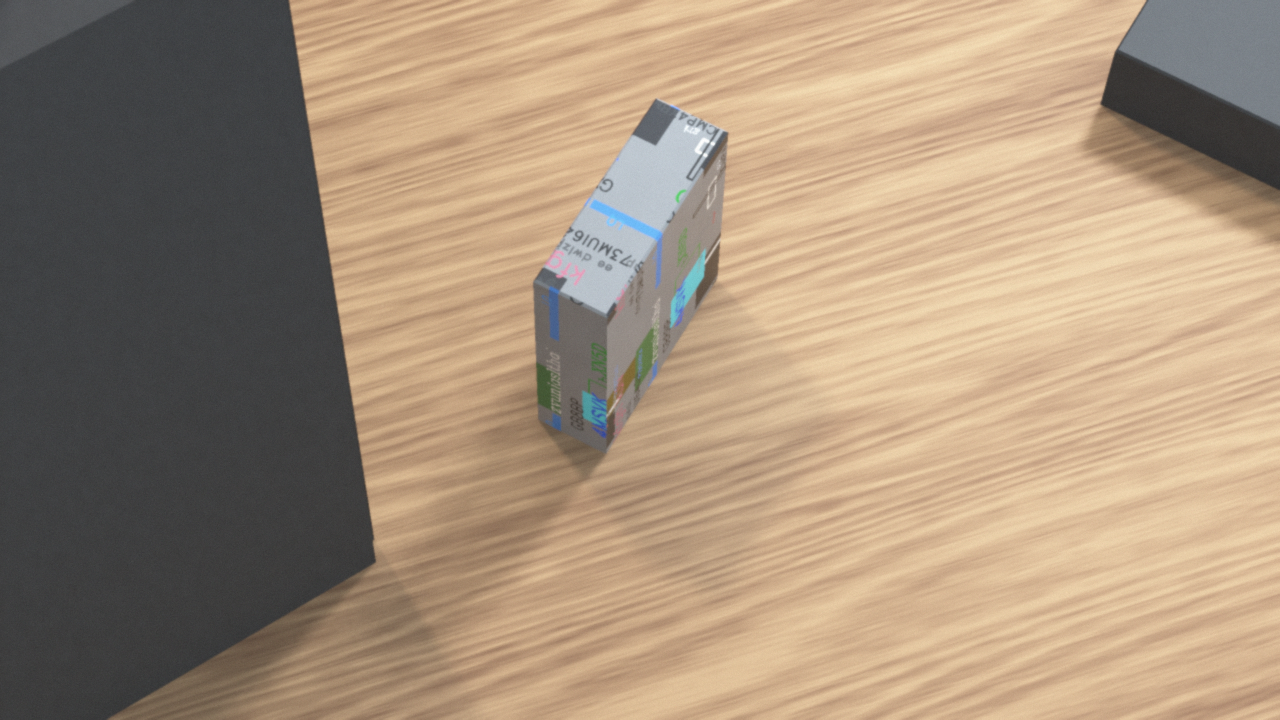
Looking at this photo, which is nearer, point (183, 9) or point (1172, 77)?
point (183, 9)

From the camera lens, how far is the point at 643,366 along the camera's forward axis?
2.934 ft

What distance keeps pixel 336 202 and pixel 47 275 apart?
11.56 inches

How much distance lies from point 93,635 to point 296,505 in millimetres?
67

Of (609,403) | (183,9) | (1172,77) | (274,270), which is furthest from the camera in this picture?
(1172,77)

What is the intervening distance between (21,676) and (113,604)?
1.29 inches

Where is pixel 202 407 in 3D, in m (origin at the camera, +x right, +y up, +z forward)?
(-0.113, -0.012, 0.745)

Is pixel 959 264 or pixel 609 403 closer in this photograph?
pixel 609 403

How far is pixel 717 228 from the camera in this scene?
2.955 feet

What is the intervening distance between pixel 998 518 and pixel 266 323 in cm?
26.9

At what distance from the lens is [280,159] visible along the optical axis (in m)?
0.68

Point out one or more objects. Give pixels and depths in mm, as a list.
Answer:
- box (629, 275): 832 mm

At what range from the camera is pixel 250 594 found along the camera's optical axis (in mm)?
850

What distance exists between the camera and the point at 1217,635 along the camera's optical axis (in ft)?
2.88

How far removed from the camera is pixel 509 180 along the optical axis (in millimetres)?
951

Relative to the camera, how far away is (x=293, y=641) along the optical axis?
0.87 meters

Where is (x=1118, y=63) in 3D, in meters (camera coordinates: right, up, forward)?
(0.156, 0.097, 0.944)

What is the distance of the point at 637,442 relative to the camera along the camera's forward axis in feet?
2.97
